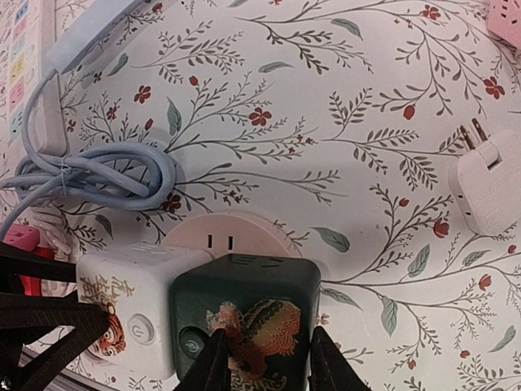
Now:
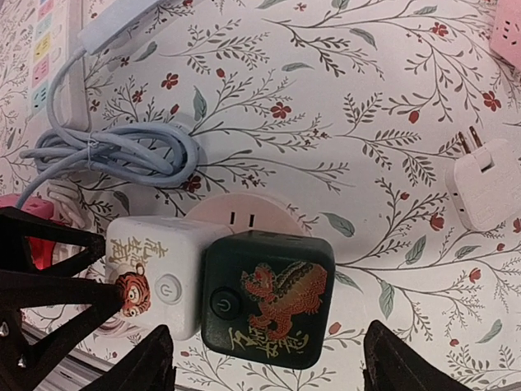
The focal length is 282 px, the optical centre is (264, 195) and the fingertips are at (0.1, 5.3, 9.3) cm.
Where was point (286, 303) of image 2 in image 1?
[257, 344]
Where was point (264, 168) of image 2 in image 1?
[246, 182]
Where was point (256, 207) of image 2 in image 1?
[234, 229]
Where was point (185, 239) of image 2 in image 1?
[150, 276]
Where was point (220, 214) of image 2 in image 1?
[198, 238]
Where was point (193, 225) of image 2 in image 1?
[164, 257]
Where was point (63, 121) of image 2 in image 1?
[39, 146]
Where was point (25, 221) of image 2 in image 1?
[4, 256]
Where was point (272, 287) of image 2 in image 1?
[240, 327]
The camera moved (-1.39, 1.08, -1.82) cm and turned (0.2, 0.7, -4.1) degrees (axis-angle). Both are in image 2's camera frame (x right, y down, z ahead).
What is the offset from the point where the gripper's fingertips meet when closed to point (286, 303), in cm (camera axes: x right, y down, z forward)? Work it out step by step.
Match in image 1: (257, 344)
Lens distortion: too large to triangulate
Estimated depth ~ 11.0 cm
Right of the camera ~ 0.9 cm
Down from the camera ~ 4.4 cm
From the fingertips = (right, down, depth) - fingertips = (0.9, 4.4, 11.0) - (0.1, 5.3, 9.3) = (0.8, -0.9, 1.7) cm
Between the fingers? no
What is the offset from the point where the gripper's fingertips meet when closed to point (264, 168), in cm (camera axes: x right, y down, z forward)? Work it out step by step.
Match in image 1: (246, 182)
Lens distortion: small
With the camera's turn undone = (246, 182) rotated by (-0.2, -0.7, 4.1) degrees = (243, 182)
Parallax in x = 243 - 264 = -21 px
Pixels from centre = 243 - 264 = -21 px
Depth = (focal length * move right - pixels from centre * move ahead) / parallax = (282 * (-1.39) - (-21) * (-1.82)) / (-21) = (-391.98 - 38.22) / (-21) = -430.2 / (-21) = 20.5 cm
Right of the camera = (x - centre x) * depth / focal length = (264 - 264) * 20.5 / 282 = 0.0 cm
Down from the camera = (y - centre y) * depth / focal length = (168 - 195) * 20.5 / 282 = -2.0 cm
From the fingertips = (right, down, depth) - fingertips = (0.0, -2.0, 20.5) - (0.1, 5.3, 9.3) = (-0.1, -7.3, 11.2) cm
Between the fingers? no
